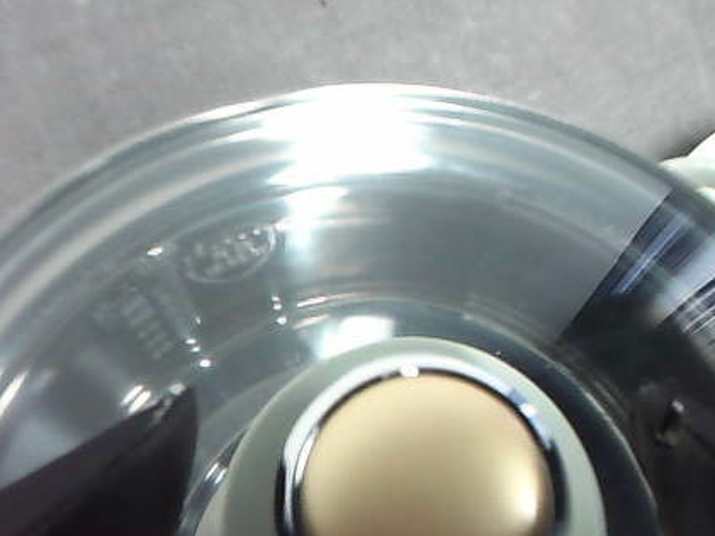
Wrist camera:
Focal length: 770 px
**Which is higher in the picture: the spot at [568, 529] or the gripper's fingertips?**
The gripper's fingertips.

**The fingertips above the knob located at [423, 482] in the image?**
Yes.

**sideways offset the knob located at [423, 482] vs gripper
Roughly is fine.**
1 mm right.

